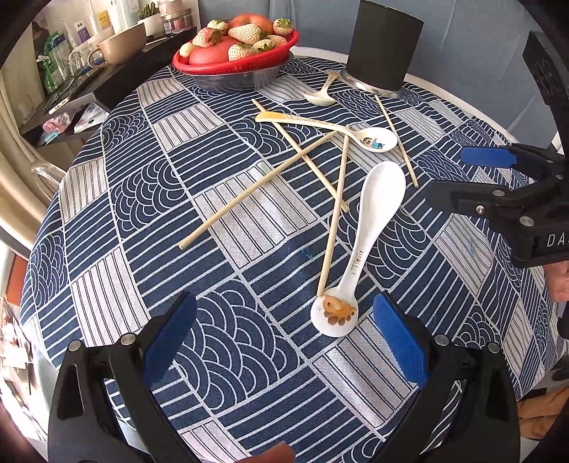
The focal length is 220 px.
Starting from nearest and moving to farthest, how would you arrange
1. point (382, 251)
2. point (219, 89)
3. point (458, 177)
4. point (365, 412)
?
point (365, 412), point (382, 251), point (458, 177), point (219, 89)

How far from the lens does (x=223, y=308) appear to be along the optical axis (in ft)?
0.437

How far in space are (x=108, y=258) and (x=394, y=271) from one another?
9.19 inches

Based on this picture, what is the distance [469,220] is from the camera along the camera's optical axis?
181 mm

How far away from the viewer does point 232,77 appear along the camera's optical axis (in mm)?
214

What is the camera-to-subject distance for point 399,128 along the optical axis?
24.2 centimetres

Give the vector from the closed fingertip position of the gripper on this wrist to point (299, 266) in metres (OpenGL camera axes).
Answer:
(0.011, 0.011, -0.018)

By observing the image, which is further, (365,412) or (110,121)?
(110,121)

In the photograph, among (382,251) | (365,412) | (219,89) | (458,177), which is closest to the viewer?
(365,412)

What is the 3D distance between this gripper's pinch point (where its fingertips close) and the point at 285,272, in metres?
0.018

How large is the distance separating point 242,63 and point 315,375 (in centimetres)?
29.6

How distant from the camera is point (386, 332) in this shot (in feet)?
0.295

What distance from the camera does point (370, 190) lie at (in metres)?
0.165

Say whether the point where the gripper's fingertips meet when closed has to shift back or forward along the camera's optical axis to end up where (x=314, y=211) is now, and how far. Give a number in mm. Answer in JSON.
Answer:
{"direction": "forward", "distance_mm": 41}

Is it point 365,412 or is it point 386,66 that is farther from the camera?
point 386,66

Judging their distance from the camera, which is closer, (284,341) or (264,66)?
(284,341)

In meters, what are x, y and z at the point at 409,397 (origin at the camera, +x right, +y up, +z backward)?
(0.092, -0.121, -0.104)

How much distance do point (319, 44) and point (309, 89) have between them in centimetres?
25.8

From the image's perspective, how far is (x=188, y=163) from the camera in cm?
18.9

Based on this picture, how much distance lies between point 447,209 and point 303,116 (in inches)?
7.48

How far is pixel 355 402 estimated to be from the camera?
0.106 meters

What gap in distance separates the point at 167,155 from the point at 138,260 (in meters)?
0.114

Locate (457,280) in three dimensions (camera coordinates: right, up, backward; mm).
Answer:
(157, -44, -148)

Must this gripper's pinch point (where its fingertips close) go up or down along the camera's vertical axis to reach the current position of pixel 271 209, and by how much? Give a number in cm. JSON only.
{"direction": "up", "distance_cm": 5.2}

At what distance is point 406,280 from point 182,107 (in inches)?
12.74

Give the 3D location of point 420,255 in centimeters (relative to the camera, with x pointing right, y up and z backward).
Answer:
(11.5, -2.0, -15.8)

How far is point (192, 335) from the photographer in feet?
0.404
